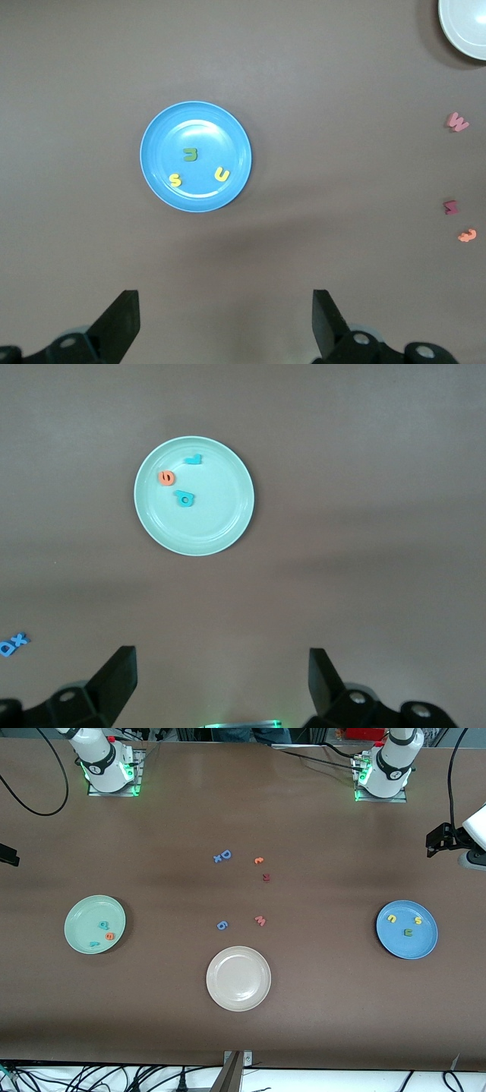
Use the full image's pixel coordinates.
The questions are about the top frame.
The gripper is lined up with the blue plate @ x=205, y=125 once it moves 6.2 centimeters left and 13.7 centimeters up.
Depth-wise, along the approach, the blue plate @ x=205, y=125 lies in front of the fingers by 37.8 centimeters.
